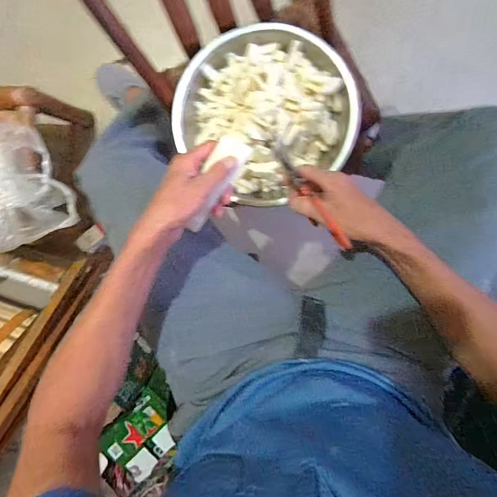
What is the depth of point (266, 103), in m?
0.611
